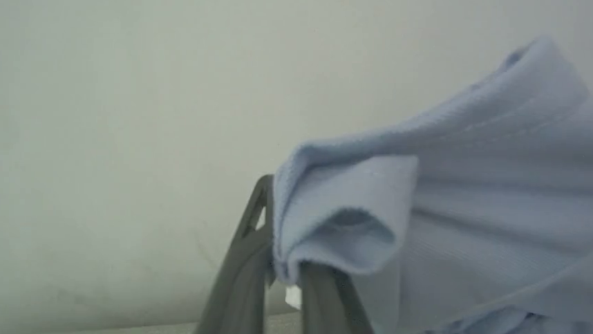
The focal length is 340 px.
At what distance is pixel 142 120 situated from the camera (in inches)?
10.05

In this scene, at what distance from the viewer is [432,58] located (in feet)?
0.754

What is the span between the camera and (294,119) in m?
0.257

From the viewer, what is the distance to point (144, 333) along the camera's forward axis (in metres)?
0.251

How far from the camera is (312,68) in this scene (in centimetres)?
23.3

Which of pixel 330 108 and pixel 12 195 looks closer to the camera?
pixel 330 108

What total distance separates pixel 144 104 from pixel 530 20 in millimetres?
272

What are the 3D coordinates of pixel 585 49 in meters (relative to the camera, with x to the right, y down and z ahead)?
(0.201, -0.082, 0.227)

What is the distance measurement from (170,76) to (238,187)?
10.7cm

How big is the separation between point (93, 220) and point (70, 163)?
0.066 metres

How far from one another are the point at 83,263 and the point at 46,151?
141mm

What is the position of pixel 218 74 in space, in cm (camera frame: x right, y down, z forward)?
(-5.4, -6.4, 23.4)

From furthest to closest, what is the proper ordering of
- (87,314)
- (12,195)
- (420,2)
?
(87,314) → (12,195) → (420,2)

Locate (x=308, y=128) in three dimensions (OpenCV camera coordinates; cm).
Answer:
(0.9, -3.0, 26.1)

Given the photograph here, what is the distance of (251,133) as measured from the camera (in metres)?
0.264

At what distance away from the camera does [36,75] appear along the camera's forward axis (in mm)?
233

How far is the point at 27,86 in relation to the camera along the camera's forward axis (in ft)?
0.779

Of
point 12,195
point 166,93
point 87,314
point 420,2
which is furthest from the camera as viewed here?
point 87,314

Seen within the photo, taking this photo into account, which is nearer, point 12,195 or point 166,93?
point 166,93

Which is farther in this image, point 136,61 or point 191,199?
point 191,199

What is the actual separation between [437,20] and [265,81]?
0.120 meters

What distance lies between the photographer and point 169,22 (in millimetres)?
214

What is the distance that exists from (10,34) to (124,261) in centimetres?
23.0
